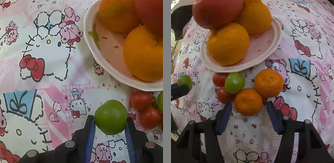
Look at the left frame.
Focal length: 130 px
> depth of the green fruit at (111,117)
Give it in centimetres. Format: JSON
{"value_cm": 10.4}
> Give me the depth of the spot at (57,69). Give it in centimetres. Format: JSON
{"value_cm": 17.4}
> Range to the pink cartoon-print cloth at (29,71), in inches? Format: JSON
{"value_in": 6.7}
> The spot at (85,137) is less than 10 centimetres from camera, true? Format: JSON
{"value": true}
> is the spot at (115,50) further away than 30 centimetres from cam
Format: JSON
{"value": false}
